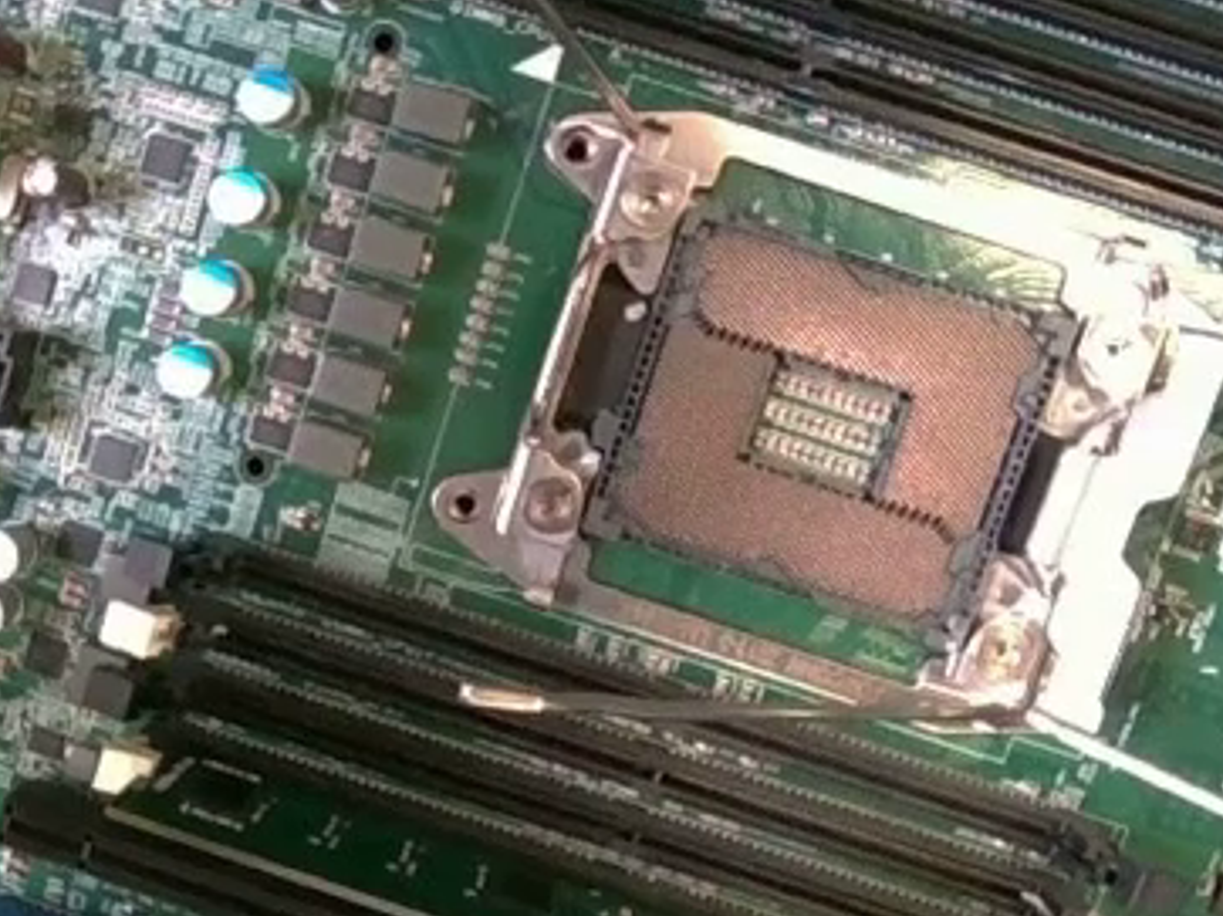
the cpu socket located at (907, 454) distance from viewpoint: 19.7 centimetres
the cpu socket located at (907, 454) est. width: 8.7 centimetres
